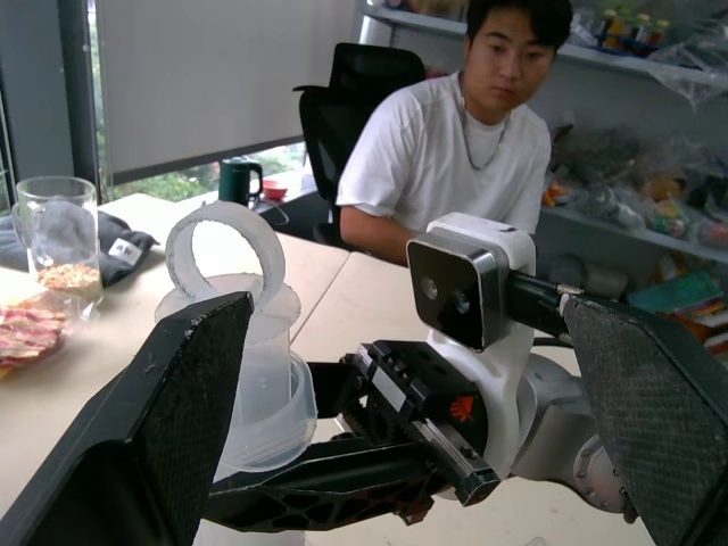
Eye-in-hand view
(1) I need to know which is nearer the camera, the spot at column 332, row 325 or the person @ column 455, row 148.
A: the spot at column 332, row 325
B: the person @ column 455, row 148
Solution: A
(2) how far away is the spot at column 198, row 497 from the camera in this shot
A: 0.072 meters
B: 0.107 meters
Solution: A
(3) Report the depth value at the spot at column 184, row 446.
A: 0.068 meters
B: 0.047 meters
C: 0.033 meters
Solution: A
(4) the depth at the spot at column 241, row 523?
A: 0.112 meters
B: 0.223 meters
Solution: A
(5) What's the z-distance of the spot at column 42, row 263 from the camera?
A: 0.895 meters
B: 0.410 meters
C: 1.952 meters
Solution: B
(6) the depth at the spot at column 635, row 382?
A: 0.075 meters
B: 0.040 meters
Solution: A
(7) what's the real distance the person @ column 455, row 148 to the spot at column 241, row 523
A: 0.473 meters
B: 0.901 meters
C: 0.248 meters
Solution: B
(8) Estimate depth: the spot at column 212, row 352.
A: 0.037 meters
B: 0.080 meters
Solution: B
